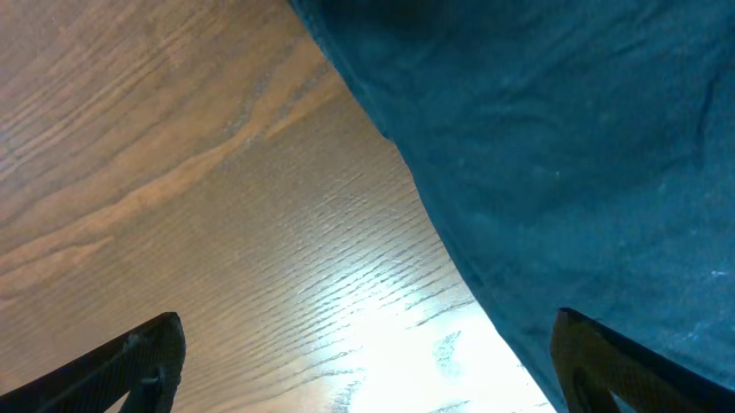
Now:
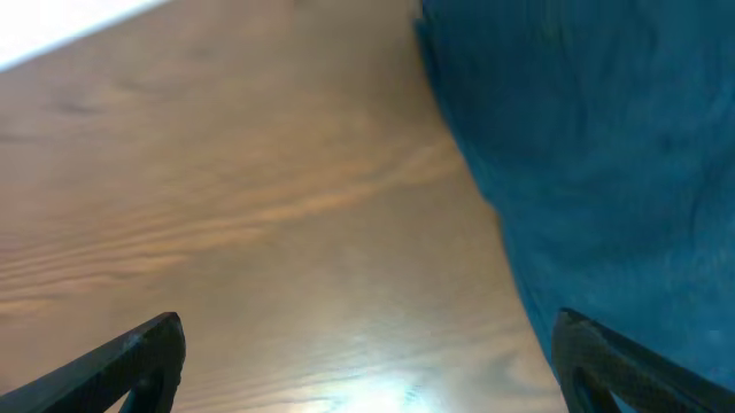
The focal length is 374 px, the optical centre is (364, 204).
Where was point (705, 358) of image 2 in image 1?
[704, 308]
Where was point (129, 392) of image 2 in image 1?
on the gripper
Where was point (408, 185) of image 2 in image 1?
[268, 142]
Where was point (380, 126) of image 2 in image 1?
[201, 51]
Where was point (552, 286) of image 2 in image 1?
[500, 253]
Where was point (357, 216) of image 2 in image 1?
[210, 203]
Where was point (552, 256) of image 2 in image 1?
[496, 211]
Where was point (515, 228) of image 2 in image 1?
[437, 180]
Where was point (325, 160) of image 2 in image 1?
[136, 126]
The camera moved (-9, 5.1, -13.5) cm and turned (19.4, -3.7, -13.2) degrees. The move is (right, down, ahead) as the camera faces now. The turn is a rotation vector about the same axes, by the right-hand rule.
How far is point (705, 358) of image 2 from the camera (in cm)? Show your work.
Same point in image 1: (704, 308)
Lens distortion: small
Without the rotation = (704, 308) rotated by (-19.4, 3.7, 13.2) degrees = (779, 590)
Shift in y = 590 - 358 = 232 px
Pixels from centre = 590 - 204 = 386 px
Depth = (focal length * move down - pixels from centre * move ahead) / shift = (374 * 5.1 - 386 * (-13.5)) / 232 = (1907.4 - (-5211)) / 232 = 7118.4 / 232 = 30.7 cm
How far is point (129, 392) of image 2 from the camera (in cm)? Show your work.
Same point in image 1: it moves with the camera, so can't triangulate
Depth ~ 7.9 cm
